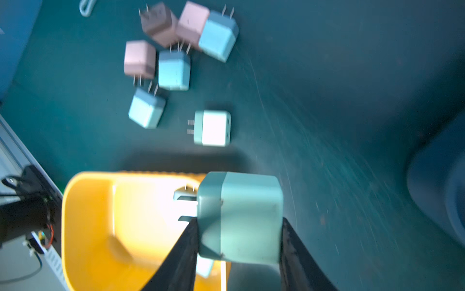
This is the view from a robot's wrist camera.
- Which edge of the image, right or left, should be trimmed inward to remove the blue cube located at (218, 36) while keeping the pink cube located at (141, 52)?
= right
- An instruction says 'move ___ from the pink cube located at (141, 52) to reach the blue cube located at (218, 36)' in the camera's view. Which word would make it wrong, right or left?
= left
